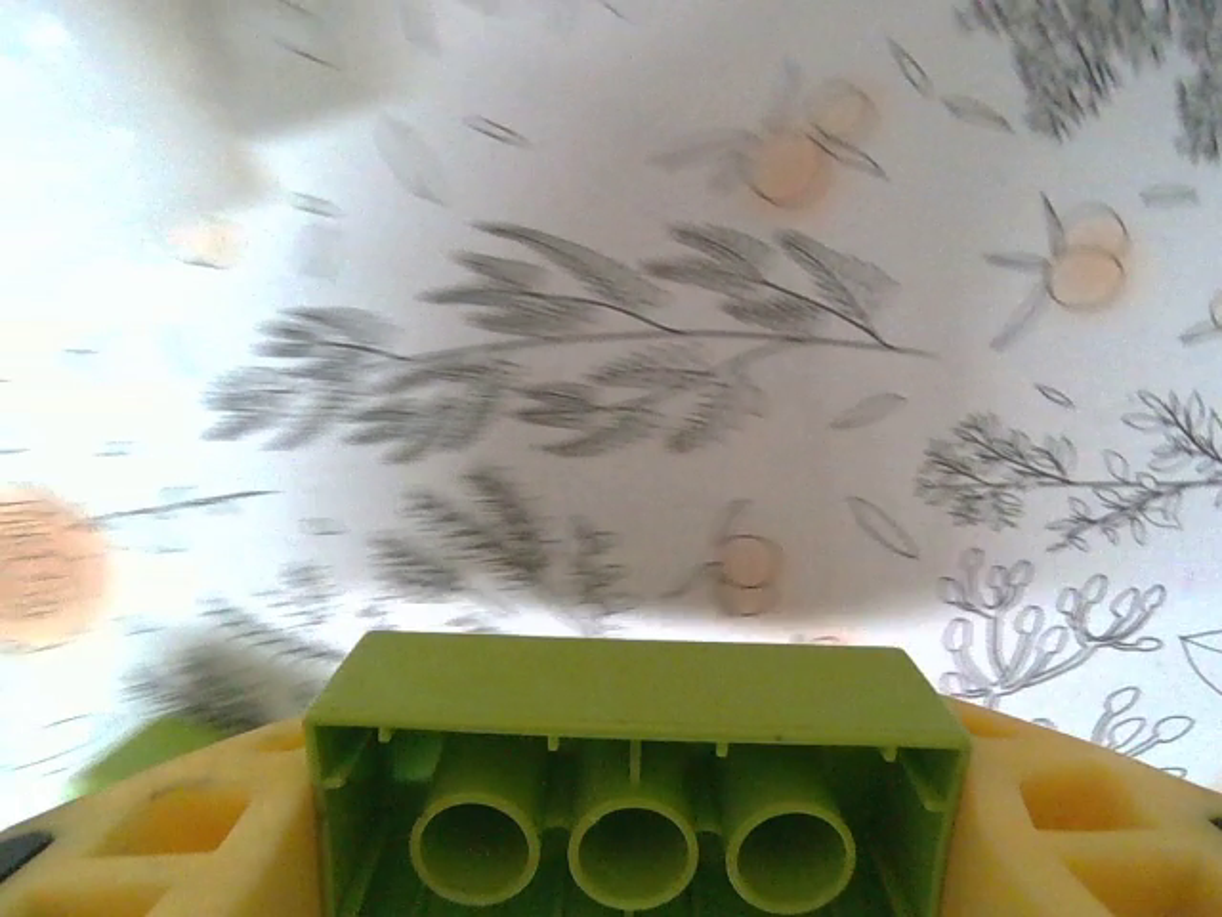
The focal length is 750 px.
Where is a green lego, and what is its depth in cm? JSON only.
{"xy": [499, 774], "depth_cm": 7.4}
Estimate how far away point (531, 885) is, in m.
0.08
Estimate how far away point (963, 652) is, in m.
0.12
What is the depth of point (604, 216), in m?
0.11
